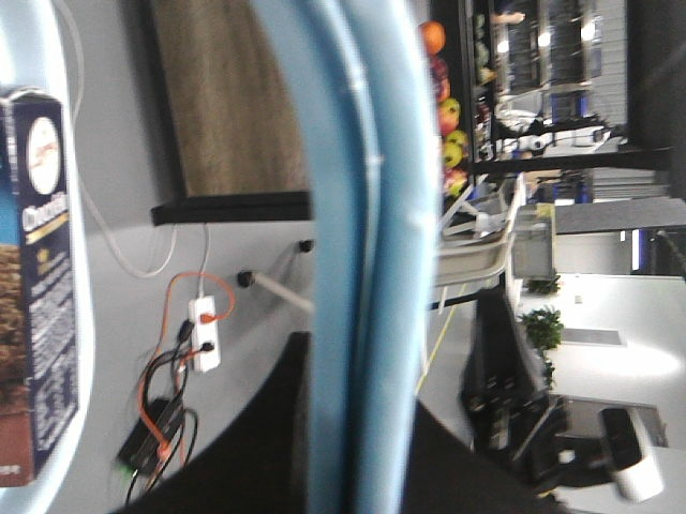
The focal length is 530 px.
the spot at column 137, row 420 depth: 135.9 centimetres
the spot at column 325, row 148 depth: 6.7 centimetres
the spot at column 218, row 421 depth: 169.2 centimetres
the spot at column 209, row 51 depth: 129.3 centimetres
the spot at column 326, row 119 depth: 6.7 centimetres
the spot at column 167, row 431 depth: 139.7 centimetres
